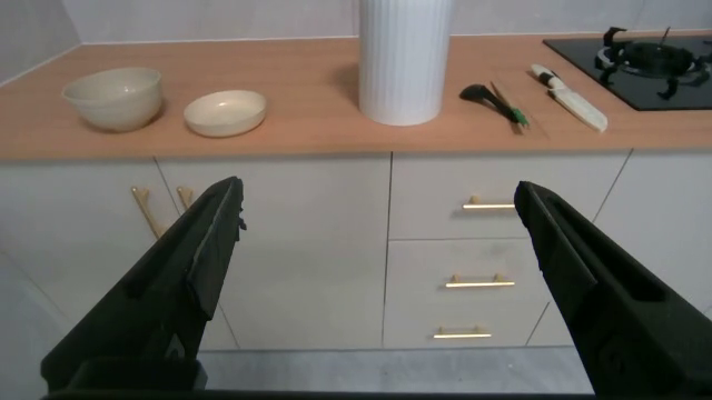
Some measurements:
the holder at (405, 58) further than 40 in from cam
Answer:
no
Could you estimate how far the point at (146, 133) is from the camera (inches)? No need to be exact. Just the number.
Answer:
23
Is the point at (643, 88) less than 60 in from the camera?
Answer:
yes
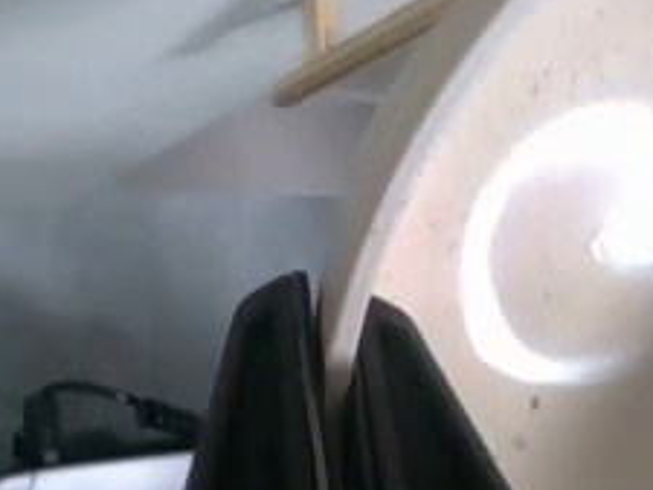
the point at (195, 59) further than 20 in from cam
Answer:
no
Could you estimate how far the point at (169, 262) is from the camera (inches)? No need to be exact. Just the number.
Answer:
34
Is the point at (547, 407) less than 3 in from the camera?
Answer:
no
